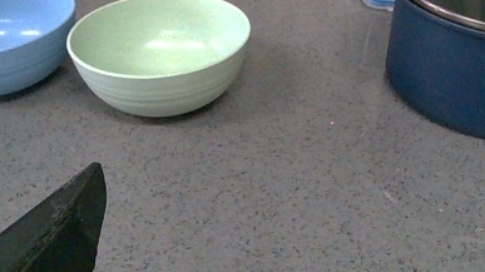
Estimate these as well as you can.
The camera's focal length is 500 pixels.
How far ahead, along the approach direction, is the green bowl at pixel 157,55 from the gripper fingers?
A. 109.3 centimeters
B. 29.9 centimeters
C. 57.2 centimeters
B

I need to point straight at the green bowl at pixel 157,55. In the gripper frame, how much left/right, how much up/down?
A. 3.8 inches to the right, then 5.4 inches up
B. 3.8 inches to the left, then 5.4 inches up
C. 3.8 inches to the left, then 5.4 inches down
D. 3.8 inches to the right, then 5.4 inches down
C

